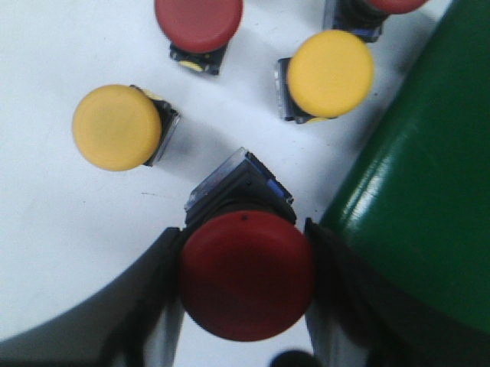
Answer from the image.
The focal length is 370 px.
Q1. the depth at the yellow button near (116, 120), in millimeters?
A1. Maybe 165 mm.

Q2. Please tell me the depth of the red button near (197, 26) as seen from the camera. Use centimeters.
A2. 16.2 cm, roughly.

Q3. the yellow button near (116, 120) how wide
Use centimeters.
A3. The yellow button near (116, 120): about 3.7 cm.

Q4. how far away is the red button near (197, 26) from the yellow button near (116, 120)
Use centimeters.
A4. My estimate is 5.4 cm.

